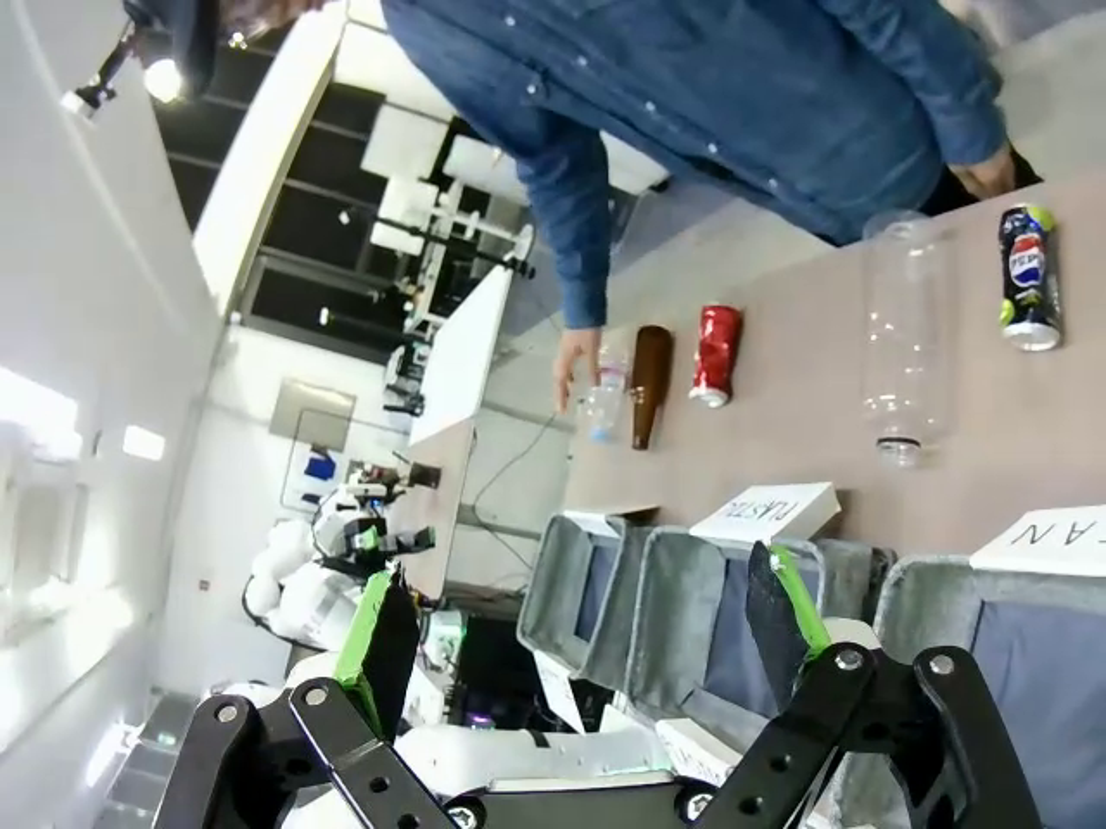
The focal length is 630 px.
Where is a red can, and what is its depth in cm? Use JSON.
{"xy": [714, 354], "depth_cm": 79.4}
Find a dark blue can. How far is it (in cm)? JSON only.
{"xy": [1027, 277], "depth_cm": 38.3}
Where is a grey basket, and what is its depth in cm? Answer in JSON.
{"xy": [927, 598], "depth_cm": 41.1}
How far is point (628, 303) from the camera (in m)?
3.02
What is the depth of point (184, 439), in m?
4.61
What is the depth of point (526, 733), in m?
0.90
